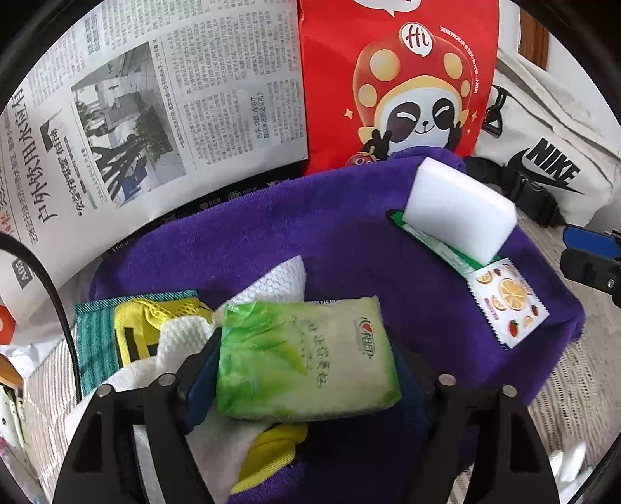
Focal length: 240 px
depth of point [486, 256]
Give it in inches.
5.6 inches

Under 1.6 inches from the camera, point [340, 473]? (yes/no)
no

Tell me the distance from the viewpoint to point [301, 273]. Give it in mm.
143 millimeters

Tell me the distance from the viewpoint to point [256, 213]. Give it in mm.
168 millimeters

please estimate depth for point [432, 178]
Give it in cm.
13.9 centimeters

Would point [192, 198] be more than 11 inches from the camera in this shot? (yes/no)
no

